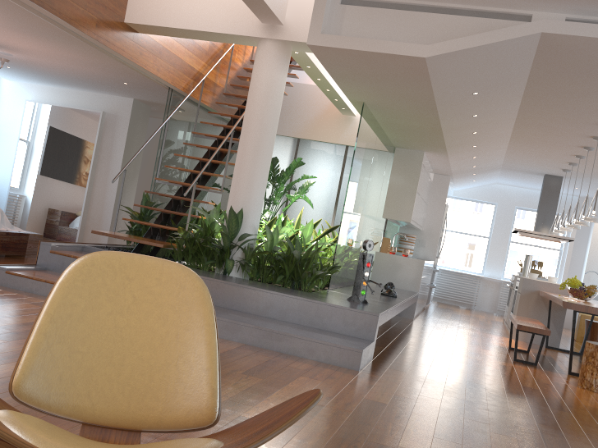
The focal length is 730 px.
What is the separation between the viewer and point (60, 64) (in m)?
8.74

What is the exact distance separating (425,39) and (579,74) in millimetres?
1418

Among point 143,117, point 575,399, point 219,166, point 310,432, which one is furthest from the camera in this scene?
point 143,117

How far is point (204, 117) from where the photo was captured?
974 centimetres

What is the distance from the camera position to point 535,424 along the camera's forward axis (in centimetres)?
450

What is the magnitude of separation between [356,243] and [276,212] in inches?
76.9

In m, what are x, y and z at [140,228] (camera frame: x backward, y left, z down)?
(-7.77, 1.70, 0.05)

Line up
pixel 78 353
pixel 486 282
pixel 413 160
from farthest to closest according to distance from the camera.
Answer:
pixel 486 282 → pixel 413 160 → pixel 78 353

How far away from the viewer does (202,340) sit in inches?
80.6

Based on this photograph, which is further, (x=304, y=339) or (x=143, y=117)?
(x=143, y=117)

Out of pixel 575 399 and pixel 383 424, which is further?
pixel 575 399

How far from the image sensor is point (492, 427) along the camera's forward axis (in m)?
4.19

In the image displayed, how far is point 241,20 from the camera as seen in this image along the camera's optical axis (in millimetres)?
6764

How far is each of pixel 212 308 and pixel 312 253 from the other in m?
4.40

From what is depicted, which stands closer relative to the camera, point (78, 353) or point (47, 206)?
point (78, 353)

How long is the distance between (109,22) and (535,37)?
12.5ft

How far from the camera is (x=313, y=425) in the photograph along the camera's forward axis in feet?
11.3

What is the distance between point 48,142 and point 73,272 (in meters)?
9.27

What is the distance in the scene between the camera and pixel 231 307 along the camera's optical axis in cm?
600

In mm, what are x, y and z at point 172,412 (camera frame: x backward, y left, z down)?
(-1946, 343, 510)

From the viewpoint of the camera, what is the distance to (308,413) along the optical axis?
364 centimetres

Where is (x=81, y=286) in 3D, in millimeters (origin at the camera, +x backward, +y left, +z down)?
(-2047, 620, 179)

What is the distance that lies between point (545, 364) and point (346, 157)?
447 centimetres
